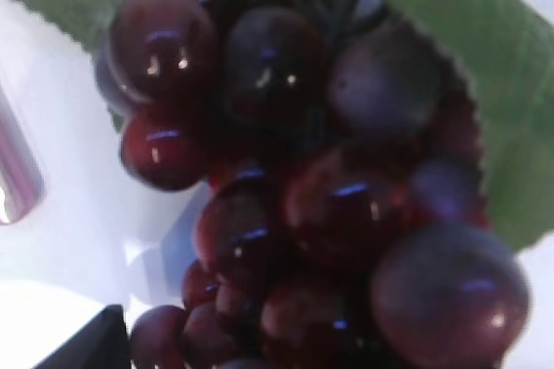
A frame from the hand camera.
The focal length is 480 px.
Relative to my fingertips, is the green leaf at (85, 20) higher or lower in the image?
The green leaf at (85, 20) is higher in the image.
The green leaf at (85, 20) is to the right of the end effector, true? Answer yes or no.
no
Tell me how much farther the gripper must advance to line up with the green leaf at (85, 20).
Still 7 millimeters.
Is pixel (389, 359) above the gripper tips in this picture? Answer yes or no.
No.
